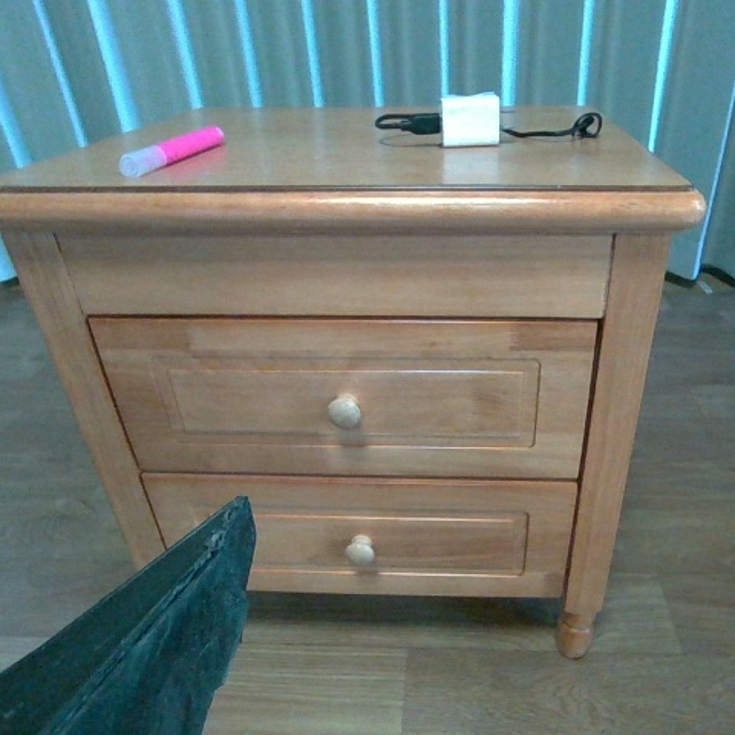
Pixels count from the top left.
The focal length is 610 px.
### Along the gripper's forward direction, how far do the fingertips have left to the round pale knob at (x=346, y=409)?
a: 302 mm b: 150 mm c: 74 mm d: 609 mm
a

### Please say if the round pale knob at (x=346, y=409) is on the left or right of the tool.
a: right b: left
b

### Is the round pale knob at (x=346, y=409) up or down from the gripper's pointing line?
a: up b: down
b

